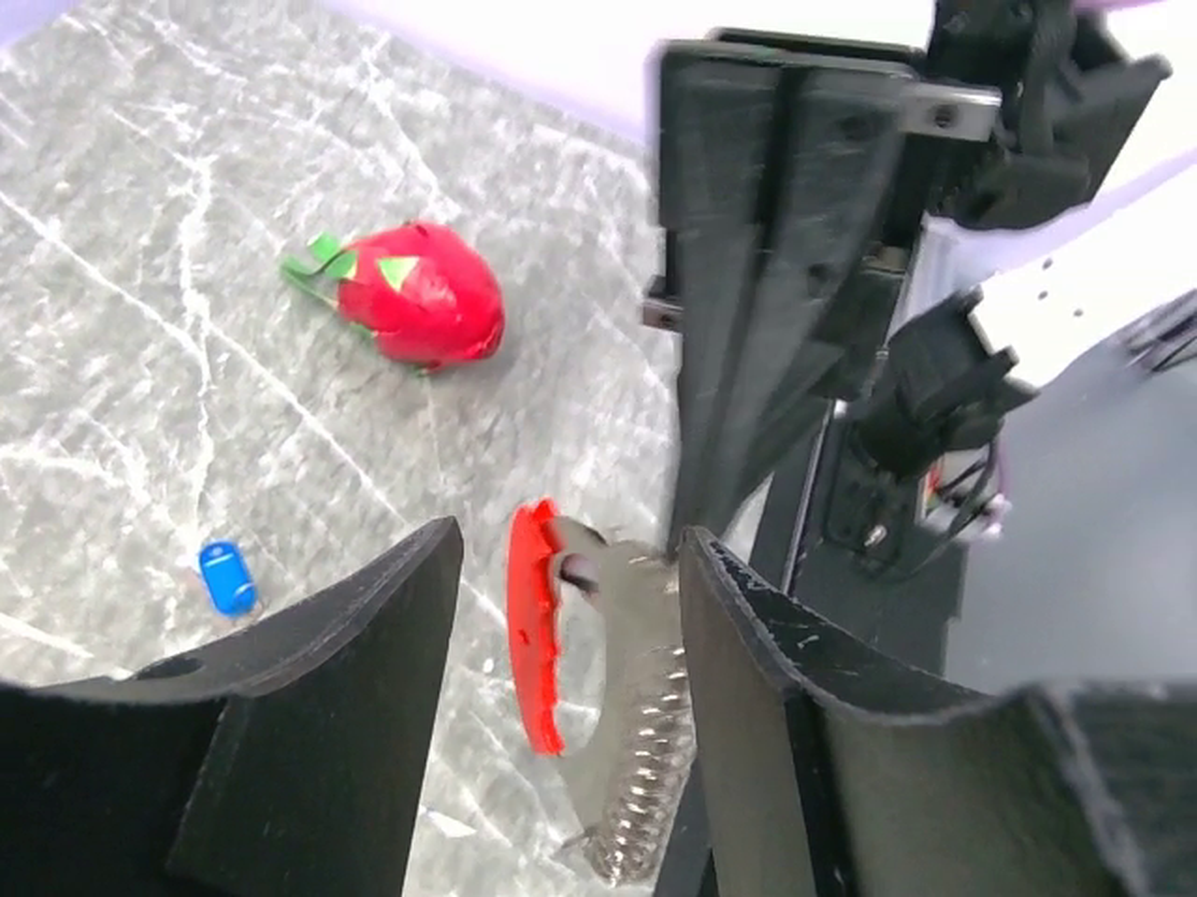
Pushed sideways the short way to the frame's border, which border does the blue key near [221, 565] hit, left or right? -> left
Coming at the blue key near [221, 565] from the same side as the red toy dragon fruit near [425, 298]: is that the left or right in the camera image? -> right
